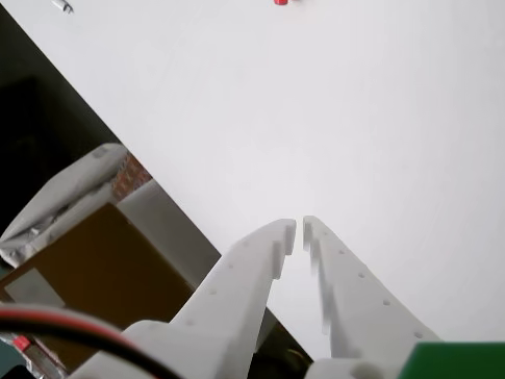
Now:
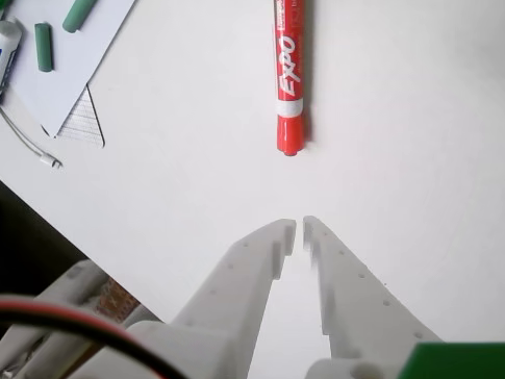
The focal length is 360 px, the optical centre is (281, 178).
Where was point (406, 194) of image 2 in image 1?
[391, 60]
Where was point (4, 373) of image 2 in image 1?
[31, 230]
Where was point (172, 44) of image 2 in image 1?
out of view
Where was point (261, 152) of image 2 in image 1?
[255, 2]
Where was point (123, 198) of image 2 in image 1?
[127, 51]
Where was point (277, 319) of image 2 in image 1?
[260, 193]
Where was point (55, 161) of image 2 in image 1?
[66, 6]
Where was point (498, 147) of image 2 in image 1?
[492, 7]
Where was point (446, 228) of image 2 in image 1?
[425, 103]
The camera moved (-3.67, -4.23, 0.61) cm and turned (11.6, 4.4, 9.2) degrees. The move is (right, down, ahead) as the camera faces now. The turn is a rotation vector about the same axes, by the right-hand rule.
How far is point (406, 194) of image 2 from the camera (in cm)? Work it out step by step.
In image 1: (391, 60)
Lens distortion: small
With the camera's turn undone = (391, 60) rotated by (-11.6, -4.4, -9.2) degrees = (344, 125)
Parallax in y = 125 - 194 = -69 px
Pixels from centre = 125 - 178 = -53 px
Depth = (focal length * move down - pixels from centre * move ahead) / parallax = (360 * (-4.23) - (-53) * 0.61) / (-69) = (-1522.8 - (-32.33)) / (-69) = -1490.47 / (-69) = 21.6 cm
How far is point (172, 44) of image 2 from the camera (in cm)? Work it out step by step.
In image 1: out of view, so can't triangulate
Estimated depth ≈ 23.2 cm
